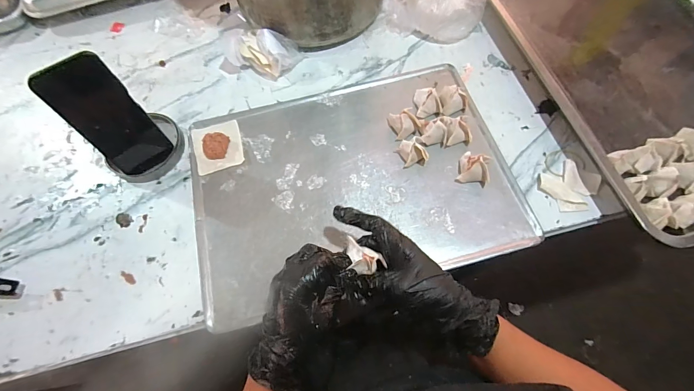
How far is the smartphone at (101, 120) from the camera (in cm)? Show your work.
Edges: (53, 63), (156, 166)
True size across the view ≈ 19.2 cm
Apparent size = √((156 − 53)² + (166 − 63)²) = 146 px
Focal length ≈ 330 px
Depth = focal length × true size / apparent size = 330 × 19.2 / 146 = 43.4 cm
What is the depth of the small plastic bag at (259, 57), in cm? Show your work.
Edges: (226, 45), (303, 58)
True size across the view ≈ 13.5 cm
Apparent size = √((303 − 226)² + (58 − 45)²) = 78 px
Depth = focal length × true size / apparent size = 330 × 13.5 / 78 = 57.1 cm
